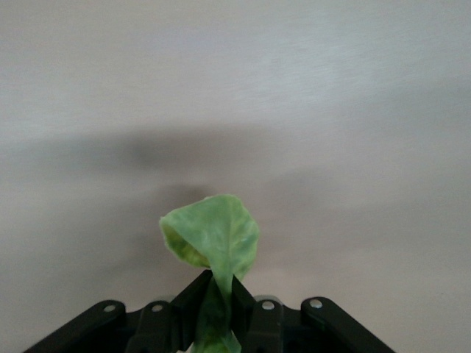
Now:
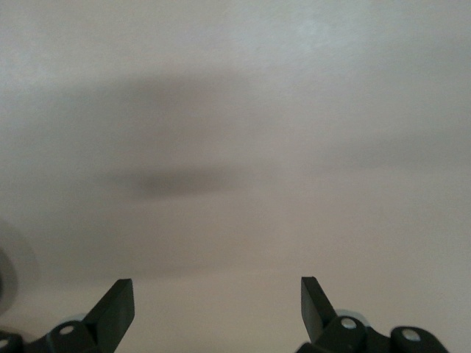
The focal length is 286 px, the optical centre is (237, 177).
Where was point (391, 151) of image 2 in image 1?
[399, 155]
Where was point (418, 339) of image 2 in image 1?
on the gripper
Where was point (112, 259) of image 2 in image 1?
out of view
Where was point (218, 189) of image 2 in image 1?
[108, 228]
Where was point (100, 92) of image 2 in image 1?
out of view
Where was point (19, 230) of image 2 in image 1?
out of view
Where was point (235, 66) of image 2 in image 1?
[114, 14]
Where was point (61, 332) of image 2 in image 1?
on the gripper
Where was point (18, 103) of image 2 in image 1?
out of view
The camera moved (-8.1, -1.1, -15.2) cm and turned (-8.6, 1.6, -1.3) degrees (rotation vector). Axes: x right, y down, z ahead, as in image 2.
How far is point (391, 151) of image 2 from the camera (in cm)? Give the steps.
Same point in image 1: (399, 155)
Lens distortion: small
Corrected for the turn = (399, 155) rotated by (8.6, -1.6, 1.3) degrees = (393, 115)
Disparity in y = 115 - 151 = -36 px
Pixels from centre = 115 - 177 = -62 px
Depth = (focal length × move down - pixels from centre × move ahead) / disparity = (286 × (-1.1) - (-62) × (-15.2)) / (-36) = (-314.6 - 942.4) / (-36) = -1257 / (-36) = 34.9 cm
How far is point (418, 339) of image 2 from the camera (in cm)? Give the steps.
Same point in image 1: it moves with the camera, so can't triangulate
Depth by eye ≈ 9.2 cm
